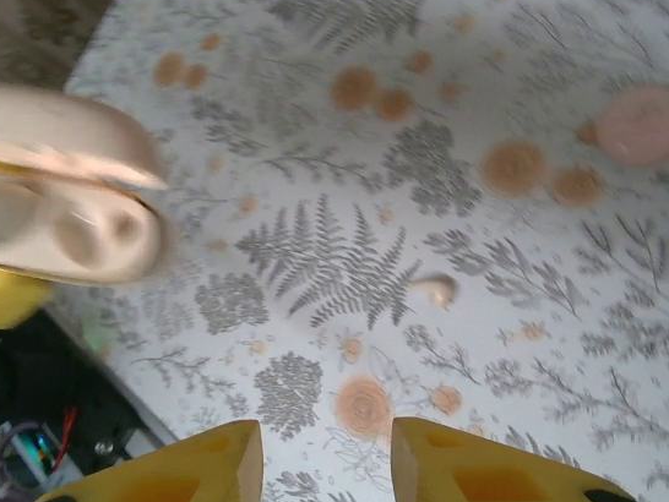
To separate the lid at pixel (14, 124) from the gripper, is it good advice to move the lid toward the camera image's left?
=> yes
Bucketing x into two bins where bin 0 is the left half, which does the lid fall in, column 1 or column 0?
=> column 0
